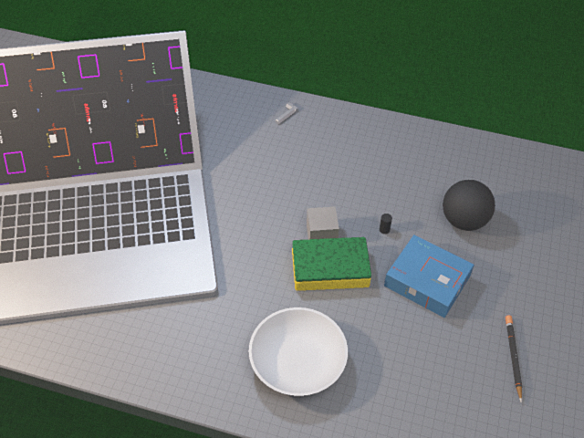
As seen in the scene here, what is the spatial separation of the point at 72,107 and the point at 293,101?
0.33 metres

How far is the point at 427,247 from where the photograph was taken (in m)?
0.98

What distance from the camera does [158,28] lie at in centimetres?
233.5

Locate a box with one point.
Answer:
(429, 276)

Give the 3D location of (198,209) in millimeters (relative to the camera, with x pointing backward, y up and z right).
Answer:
(-1033, 13, -123)

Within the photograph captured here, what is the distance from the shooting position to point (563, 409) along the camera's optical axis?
2.883ft

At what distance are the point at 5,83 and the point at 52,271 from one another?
251 mm

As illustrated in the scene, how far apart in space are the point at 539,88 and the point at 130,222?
153.2cm

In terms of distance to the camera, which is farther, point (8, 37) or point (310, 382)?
point (8, 37)

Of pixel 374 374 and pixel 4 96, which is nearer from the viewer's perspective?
pixel 374 374

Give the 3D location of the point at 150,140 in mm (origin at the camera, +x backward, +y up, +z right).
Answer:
(-1053, 106, -191)

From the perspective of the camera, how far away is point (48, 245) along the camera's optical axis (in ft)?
3.26

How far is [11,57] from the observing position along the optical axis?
0.99 metres

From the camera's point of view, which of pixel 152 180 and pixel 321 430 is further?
pixel 152 180

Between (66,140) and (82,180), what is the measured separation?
0.192ft

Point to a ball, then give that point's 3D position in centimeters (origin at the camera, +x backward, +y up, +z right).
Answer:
(468,204), at (-98.4, 1.8, 22.2)

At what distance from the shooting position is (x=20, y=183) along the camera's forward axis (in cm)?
104.7

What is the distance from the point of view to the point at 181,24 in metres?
2.35

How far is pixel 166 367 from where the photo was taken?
2.966ft
